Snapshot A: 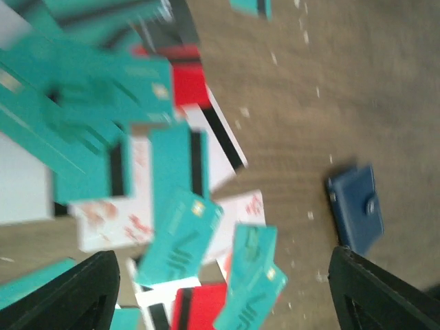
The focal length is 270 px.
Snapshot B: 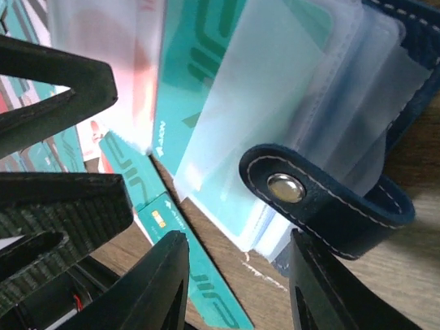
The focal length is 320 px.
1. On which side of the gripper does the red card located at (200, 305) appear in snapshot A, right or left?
left
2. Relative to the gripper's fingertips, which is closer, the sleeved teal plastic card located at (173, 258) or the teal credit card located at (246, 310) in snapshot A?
the sleeved teal plastic card
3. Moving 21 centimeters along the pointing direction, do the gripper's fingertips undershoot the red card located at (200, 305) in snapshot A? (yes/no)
no
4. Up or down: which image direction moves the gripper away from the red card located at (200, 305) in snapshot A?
up
